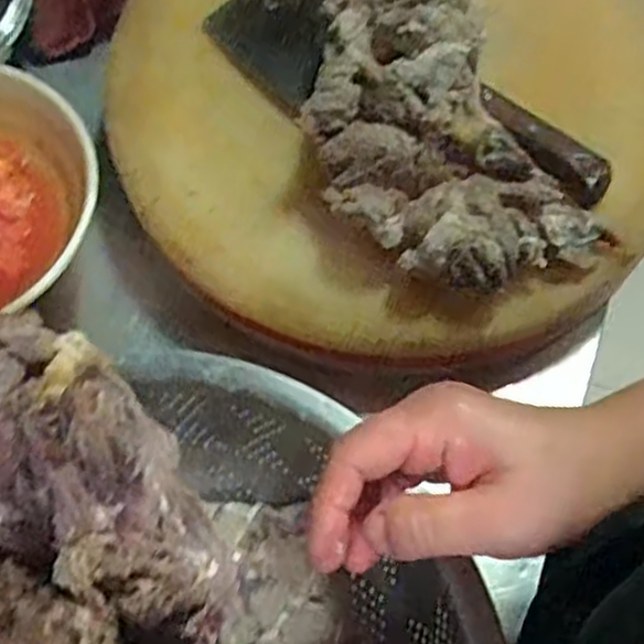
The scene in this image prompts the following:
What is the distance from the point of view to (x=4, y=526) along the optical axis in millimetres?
396

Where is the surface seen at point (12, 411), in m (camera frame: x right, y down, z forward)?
(-0.139, 0.041, 0.376)

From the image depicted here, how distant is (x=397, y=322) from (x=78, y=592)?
0.249m

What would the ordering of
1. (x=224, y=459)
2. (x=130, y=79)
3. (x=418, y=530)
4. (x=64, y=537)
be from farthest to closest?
(x=130, y=79) → (x=224, y=459) → (x=64, y=537) → (x=418, y=530)

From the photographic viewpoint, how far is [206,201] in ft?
1.819

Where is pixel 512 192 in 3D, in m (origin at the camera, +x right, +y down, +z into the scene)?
(0.110, -0.075, 0.481)

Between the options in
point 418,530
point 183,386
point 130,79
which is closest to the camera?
point 418,530

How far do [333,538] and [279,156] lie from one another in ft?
1.092

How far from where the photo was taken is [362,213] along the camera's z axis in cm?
48.6

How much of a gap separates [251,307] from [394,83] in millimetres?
161

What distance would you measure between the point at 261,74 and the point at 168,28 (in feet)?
0.234

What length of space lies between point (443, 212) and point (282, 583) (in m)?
0.242

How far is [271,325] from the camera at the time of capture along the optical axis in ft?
1.733

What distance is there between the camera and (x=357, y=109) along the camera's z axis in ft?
1.685

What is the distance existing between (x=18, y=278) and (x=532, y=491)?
0.392 m

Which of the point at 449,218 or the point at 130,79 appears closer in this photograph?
the point at 449,218

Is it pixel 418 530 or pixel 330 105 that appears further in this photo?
pixel 330 105

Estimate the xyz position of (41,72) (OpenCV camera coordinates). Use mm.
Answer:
(-225, -200, 681)

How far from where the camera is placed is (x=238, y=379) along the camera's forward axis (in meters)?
0.457

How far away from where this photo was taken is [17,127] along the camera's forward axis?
23.06 inches

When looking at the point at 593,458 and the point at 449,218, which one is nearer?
the point at 593,458

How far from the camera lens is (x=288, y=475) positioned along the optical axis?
0.498m

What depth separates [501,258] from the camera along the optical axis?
482 mm
